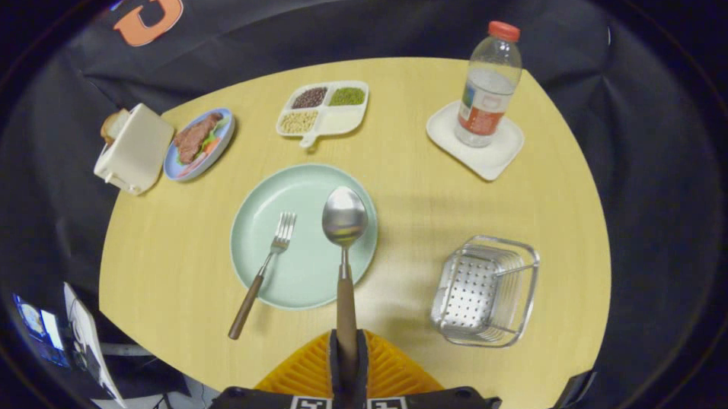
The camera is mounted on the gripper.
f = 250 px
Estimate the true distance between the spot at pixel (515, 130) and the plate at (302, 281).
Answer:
16.5 inches
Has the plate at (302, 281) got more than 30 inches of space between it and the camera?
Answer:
no
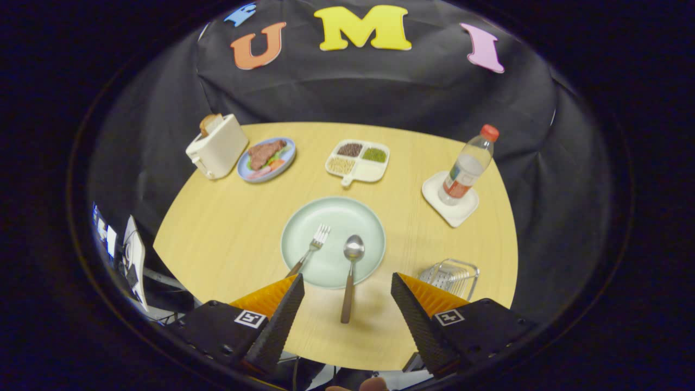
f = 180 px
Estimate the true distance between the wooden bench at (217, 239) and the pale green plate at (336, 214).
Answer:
12.5 inches
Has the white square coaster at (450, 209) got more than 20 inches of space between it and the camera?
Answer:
no
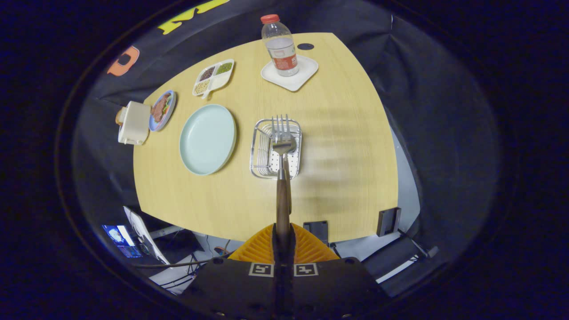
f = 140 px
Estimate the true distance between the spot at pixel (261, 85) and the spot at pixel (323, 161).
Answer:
11.2 inches
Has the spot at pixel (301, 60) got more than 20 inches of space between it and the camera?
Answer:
no
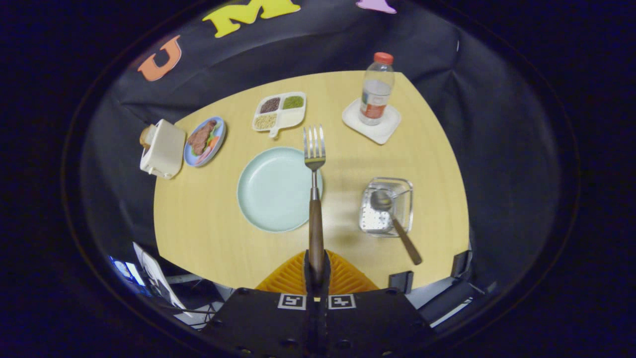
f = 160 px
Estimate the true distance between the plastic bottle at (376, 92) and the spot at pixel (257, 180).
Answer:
13.7 inches
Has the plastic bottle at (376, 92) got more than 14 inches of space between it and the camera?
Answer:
no
